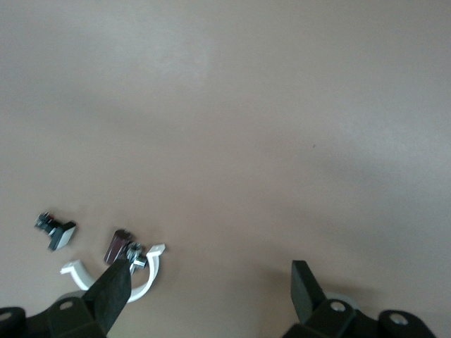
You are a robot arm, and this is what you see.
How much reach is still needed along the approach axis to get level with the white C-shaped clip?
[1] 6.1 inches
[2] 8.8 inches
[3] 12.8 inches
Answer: 3
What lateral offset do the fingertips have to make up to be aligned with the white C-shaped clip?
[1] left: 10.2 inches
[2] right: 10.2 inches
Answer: 1
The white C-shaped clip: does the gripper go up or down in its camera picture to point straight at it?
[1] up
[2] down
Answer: 2
